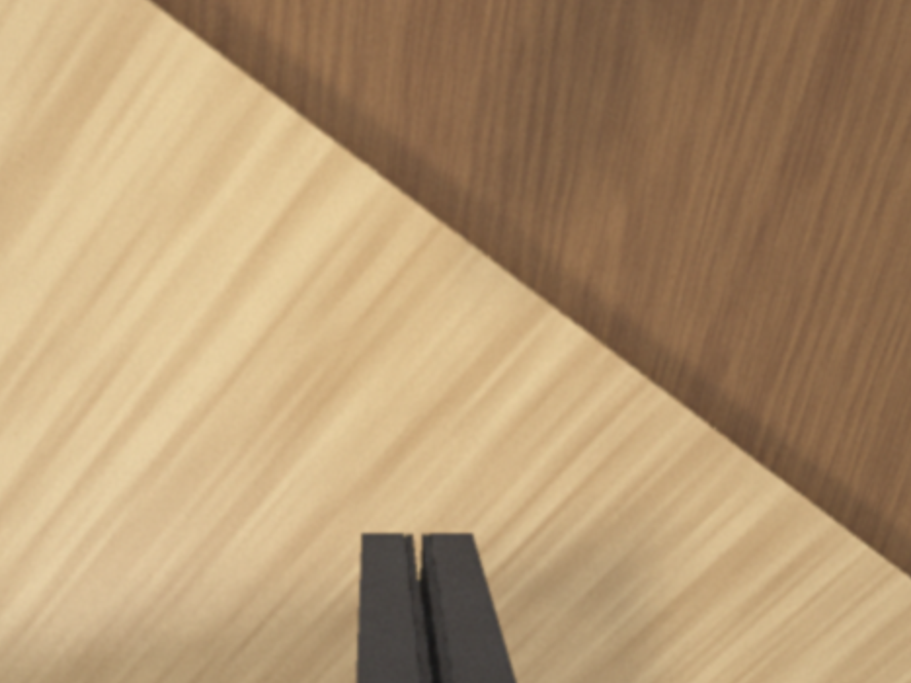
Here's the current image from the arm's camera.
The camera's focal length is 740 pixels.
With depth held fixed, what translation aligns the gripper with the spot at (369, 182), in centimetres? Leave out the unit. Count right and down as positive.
(-0.5, -5.0)
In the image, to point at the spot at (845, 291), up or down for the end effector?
up
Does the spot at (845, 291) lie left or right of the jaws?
right
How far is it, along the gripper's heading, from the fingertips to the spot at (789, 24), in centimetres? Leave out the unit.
3.3
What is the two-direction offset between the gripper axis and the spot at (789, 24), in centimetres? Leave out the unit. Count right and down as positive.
(5.4, -7.1)
